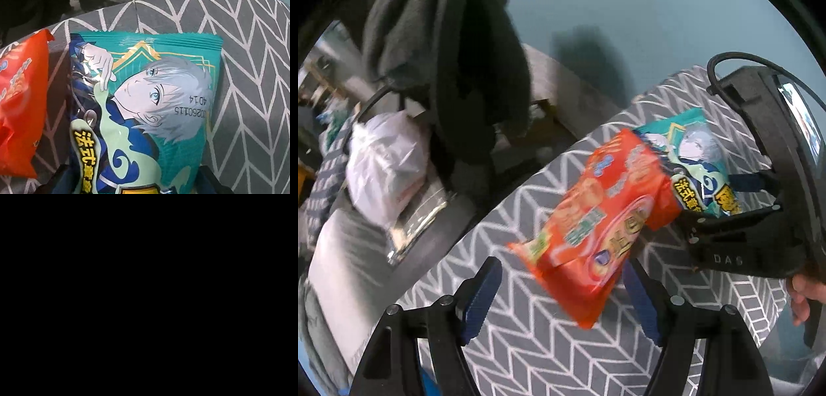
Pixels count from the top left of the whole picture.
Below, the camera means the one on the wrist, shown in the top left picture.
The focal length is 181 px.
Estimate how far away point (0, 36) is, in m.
0.32
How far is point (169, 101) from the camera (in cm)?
9.1
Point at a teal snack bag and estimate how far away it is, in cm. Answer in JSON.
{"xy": [142, 136], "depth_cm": 9.0}
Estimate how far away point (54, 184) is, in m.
0.08
